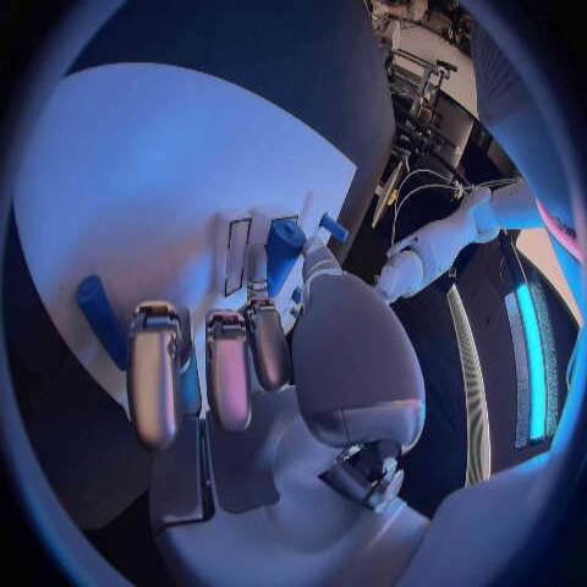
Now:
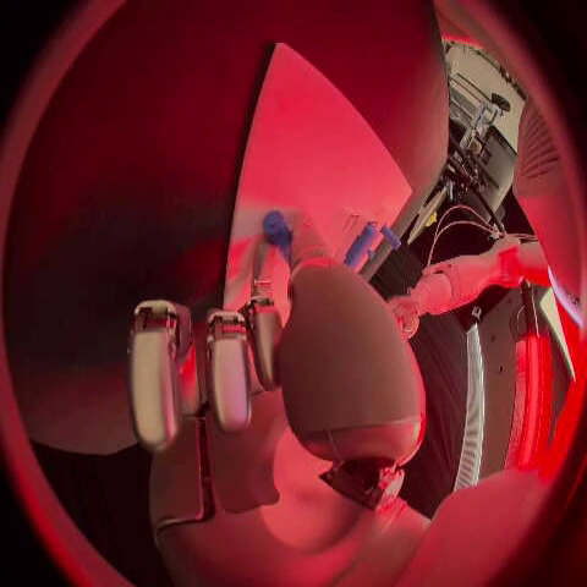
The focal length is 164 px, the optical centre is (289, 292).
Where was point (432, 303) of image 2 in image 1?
[403, 286]
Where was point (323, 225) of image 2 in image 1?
[196, 251]
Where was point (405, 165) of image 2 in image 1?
[331, 130]
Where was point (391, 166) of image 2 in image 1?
[304, 133]
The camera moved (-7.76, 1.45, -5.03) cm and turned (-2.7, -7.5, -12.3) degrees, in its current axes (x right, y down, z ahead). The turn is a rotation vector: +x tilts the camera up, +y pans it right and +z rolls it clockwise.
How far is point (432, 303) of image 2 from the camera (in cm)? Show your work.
Match in image 1: (403, 286)
Lens distortion: too large to triangulate
Depth ≈ 34.3 cm
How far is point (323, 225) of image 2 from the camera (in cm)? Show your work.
Match in image 1: (196, 251)
Lens distortion: too large to triangulate
Depth ≈ 15.7 cm
